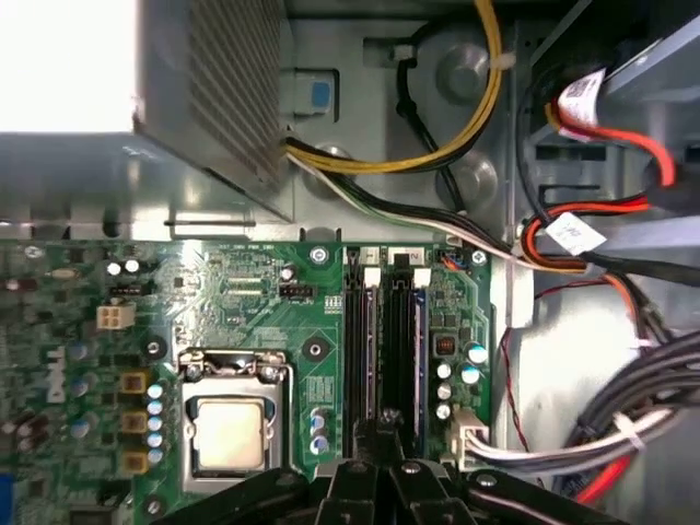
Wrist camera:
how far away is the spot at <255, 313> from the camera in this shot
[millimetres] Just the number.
199

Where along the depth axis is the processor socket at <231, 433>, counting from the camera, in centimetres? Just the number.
19.4

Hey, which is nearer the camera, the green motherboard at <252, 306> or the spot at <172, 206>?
spot at <172, 206>

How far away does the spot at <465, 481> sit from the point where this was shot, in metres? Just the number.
0.099

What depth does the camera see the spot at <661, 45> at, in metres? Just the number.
0.115

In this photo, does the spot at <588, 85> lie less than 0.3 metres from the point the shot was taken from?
Yes.

